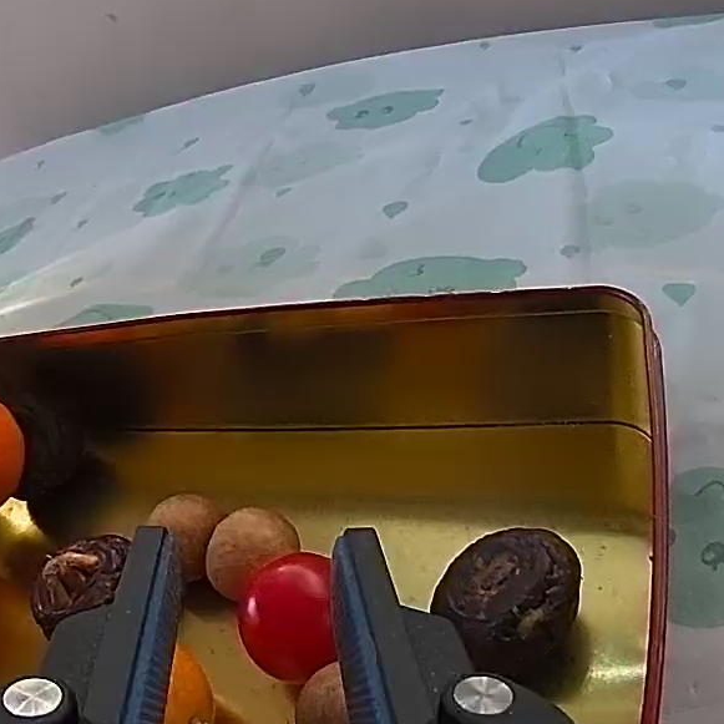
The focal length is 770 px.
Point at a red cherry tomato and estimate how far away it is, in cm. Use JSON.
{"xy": [287, 601], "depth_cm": 16.4}
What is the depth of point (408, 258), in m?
0.296
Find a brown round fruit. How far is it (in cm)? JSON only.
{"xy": [244, 540], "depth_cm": 18.7}
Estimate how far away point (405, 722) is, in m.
0.073
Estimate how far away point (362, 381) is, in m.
0.214
